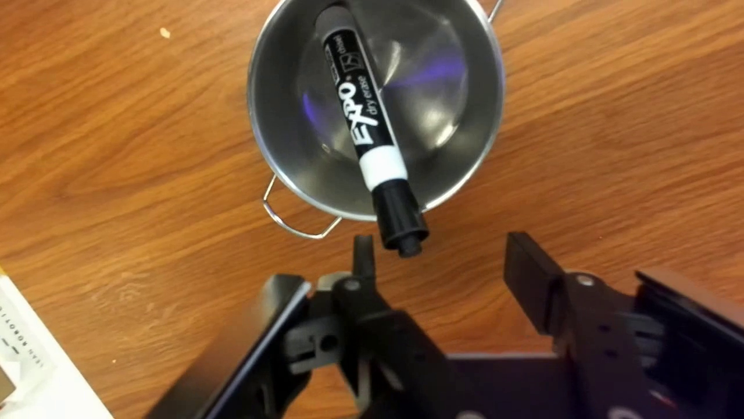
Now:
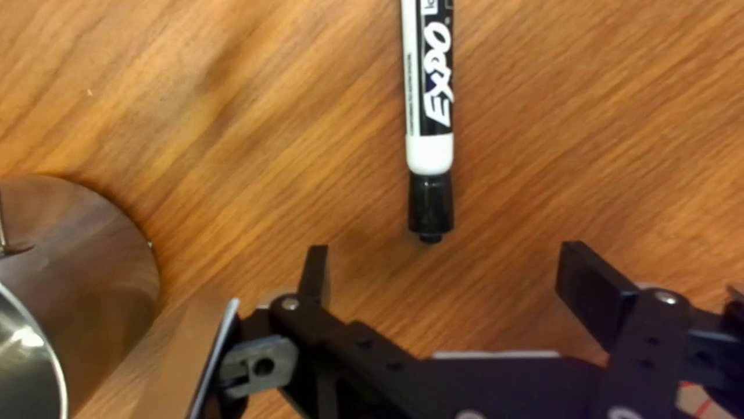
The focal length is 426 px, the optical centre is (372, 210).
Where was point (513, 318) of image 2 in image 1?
[708, 252]
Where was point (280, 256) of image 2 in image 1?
[555, 139]
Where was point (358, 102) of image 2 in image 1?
[694, 31]
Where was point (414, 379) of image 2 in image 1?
on the gripper
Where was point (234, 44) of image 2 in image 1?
out of view
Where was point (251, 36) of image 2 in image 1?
out of view
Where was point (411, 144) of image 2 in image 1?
moved
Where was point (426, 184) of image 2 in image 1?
moved
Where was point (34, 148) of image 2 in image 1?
out of view
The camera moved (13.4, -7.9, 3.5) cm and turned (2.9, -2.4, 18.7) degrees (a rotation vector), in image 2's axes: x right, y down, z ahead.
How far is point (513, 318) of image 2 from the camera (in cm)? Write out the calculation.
In image 1: (708, 252)
Lens distortion: small
Without the rotation = (708, 252) rotated by (-2.9, 2.4, -18.7) degrees = (737, 158)
Shift in x = 737 - 513 = 224 px
Pixels from centre = 737 - 372 = 365 px
Depth = (focal length × move right - pixels from centre × move ahead) / shift = (426 × 13.4 - 365 × 3.5) / 224 = (5708.4 - 1277.5) / 224 = 4430.9 / 224 = 19.8 cm
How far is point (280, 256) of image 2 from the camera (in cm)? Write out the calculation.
In image 1: (555, 139)
Lens distortion: small
Without the rotation = (555, 139) rotated by (-2.9, 2.4, -18.7) degrees = (545, 102)
Shift in x = 545 - 280 = 265 px
Pixels from centre = 545 - 372 = 173 px
Depth = (focal length × move right - pixels from centre × move ahead) / shift = (426 × 13.4 - 173 × 3.5) / 265 = (5708.4 - 605.5) / 265 = 5102.9 / 265 = 19.3 cm
